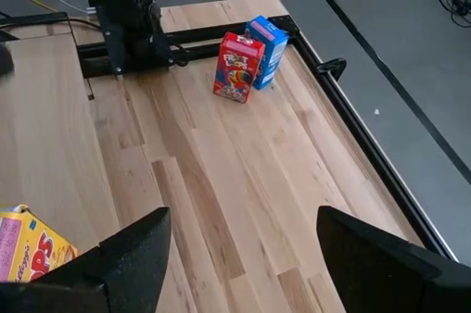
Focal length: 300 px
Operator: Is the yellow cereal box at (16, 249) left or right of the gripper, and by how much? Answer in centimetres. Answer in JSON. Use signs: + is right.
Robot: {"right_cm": -14.3}
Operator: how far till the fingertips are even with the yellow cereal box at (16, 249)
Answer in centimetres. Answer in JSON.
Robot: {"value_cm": 6.7}
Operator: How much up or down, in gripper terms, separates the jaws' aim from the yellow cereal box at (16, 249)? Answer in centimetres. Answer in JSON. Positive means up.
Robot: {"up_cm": -6.3}
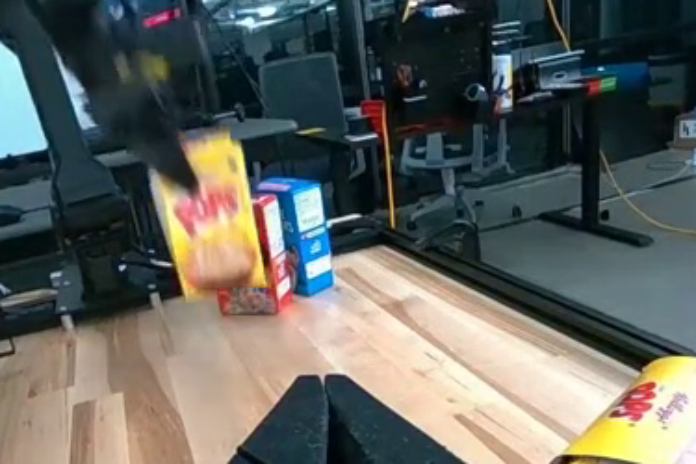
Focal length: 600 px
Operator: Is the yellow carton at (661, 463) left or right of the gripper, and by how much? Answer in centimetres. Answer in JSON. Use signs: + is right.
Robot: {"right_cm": 9.8}
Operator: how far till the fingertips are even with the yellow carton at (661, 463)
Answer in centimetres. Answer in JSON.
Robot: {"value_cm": 4.4}
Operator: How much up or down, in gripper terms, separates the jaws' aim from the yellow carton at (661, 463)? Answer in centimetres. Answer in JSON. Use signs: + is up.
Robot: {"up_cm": -4.6}
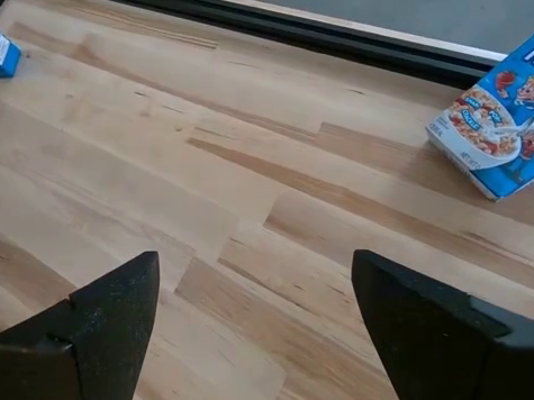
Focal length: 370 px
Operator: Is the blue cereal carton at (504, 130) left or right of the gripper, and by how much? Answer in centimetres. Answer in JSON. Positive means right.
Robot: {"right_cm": 18.2}
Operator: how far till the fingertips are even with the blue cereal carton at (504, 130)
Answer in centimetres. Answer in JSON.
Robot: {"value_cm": 15.6}
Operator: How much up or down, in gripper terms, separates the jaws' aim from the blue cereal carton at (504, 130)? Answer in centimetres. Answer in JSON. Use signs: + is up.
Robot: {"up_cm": 1.5}
